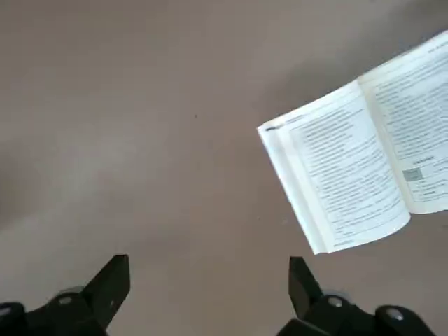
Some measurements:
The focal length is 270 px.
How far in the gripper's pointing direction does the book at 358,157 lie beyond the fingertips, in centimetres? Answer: Estimated 25 cm.
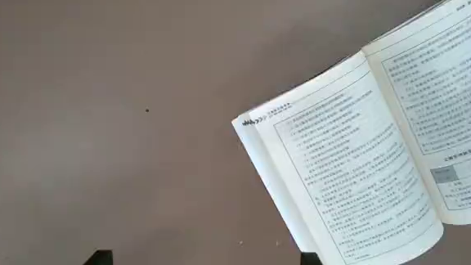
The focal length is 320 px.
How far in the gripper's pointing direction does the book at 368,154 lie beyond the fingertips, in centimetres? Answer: Estimated 19 cm.
